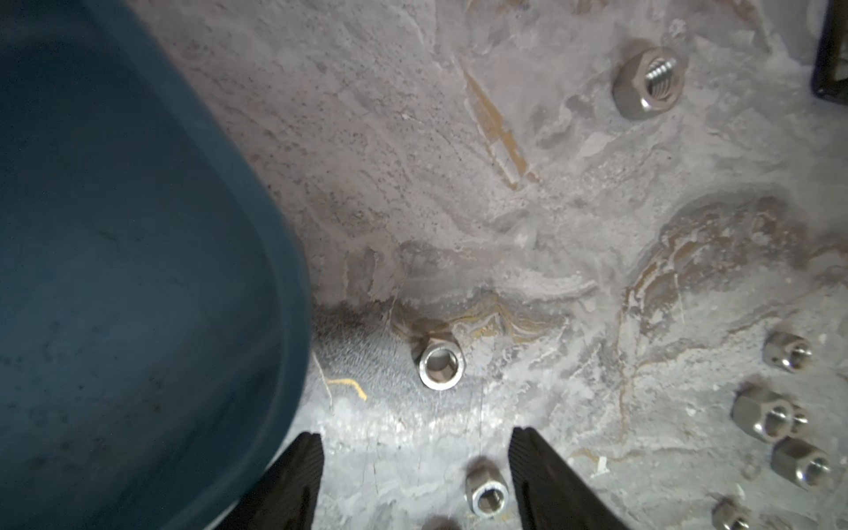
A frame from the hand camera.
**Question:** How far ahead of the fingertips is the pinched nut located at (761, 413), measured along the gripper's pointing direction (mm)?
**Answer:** About 47 mm.

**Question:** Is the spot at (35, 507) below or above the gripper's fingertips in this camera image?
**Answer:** The spot at (35, 507) appears below the gripper's fingertips in the camera image.

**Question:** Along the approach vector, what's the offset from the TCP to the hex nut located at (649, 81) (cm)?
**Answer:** 8.9 cm from the fingertips.

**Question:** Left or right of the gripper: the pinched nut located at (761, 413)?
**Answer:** Right, no doubt.

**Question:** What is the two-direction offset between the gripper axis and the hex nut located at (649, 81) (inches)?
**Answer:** Aligning the claw with the hex nut located at (649, 81) in the tool frame takes 4.0 in to the right and 3.9 in up.

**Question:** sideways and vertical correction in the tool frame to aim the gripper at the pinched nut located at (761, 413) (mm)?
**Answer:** To line the gripper up with the pinched nut located at (761, 413) in its own frame, it should move 186 mm to the right and 47 mm down.

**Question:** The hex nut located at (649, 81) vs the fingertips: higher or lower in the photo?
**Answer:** In the photo, the hex nut located at (649, 81) appears higher than the fingertips.

